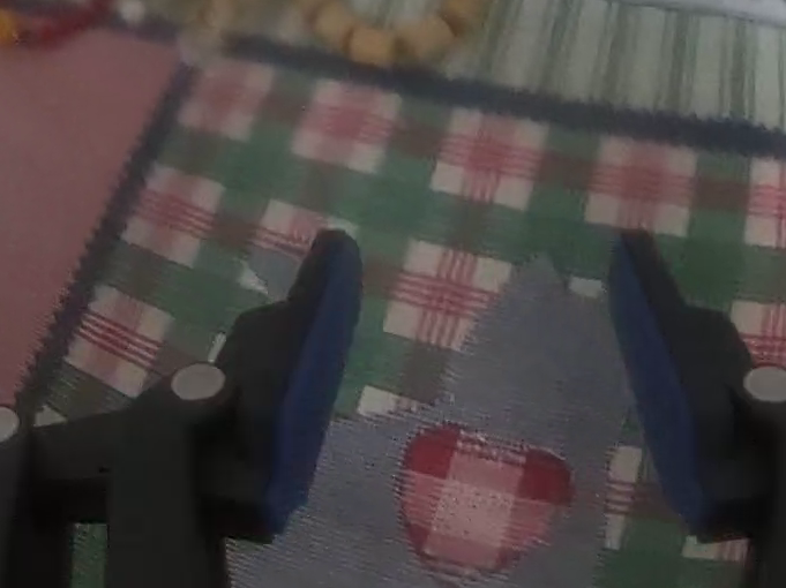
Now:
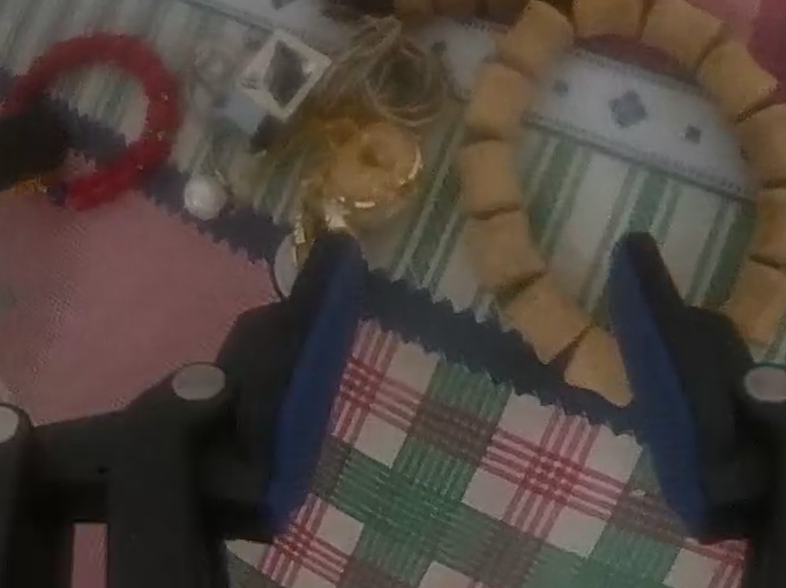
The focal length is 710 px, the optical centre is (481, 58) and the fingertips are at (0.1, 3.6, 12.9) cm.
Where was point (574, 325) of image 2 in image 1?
[353, 20]
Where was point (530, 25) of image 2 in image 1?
out of view
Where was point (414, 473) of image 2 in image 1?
[258, 142]
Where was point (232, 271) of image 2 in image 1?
[148, 53]
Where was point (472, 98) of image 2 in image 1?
out of view
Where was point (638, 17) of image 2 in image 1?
out of view
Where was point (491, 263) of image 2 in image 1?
[307, 1]
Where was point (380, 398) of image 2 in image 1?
[238, 99]
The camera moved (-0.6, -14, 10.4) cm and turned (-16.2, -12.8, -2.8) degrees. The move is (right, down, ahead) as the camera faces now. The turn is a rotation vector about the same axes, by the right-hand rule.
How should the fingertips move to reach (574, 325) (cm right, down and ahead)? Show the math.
Match in image 1: (353, 20)
Lens distortion: noticeable, but triangulation still works here
With the camera's turn undone = (353, 20) rotated by (16.2, 12.8, 2.8) degrees = (518, -191)
Parallax in y = -191 - 325 = -516 px
Pixels from centre = -191 - 58 = -249 px
Depth = (focal length × move down - pixels from centre × move ahead) / parallax = (710 × (-14) - (-249) × 10.4) / (-516) = (-9940 - (-2589.6)) / (-516) = -7350.4 / (-516) = 14.2 cm
Right of the camera ≈ 2.0 cm
Down from the camera ≈ 5.7 cm
Offset = (right, down, depth) - fingertips = (2.0, 5.7, 14.2) - (0.1, 3.6, 12.9) = (1.9, 2.1, 1.3) cm
Would closing now pinch that exact spot? no
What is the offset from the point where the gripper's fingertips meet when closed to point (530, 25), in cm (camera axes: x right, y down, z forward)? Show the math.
Match in image 1: out of view, so can't triangulate
Estimated depth ≈ 16.1 cm
Right of the camera = (x - centre x) × depth / focal length = (530 - 481) × 16.1 / 710 = 1.1 cm
Down from the camera = (y - centre y) × depth / focal length = (25 - 58) × 16.1 / 710 = -0.7 cm
Offset = (right, down, depth) - fingertips = (1.1, -0.7, 16.1) - (0.1, 3.6, 12.9) = (1.0, -4.3, 3.2) cm
Would closing now pinch that exact spot? no
